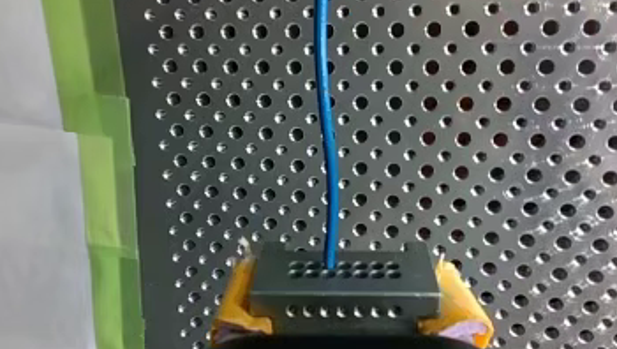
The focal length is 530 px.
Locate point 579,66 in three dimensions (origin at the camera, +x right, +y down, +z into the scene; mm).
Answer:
(144, -58, 279)

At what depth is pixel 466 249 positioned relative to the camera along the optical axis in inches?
12.60

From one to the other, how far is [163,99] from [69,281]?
168 mm

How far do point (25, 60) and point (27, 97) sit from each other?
0.025m

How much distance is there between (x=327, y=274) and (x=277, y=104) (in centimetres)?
22.1

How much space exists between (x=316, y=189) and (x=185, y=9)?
133mm

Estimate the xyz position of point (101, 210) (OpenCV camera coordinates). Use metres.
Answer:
(-0.145, 0.026, 0.381)

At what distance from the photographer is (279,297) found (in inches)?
4.39

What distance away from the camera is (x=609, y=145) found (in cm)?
28.8

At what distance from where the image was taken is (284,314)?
11.3 centimetres

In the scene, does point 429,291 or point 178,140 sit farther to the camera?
point 178,140

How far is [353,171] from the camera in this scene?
1.070 ft

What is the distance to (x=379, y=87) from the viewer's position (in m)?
0.314

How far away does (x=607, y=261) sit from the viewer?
30.0 centimetres

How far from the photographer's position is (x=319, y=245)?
1.133 feet

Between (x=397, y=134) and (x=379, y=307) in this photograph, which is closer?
(x=379, y=307)

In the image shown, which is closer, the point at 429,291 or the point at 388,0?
the point at 429,291
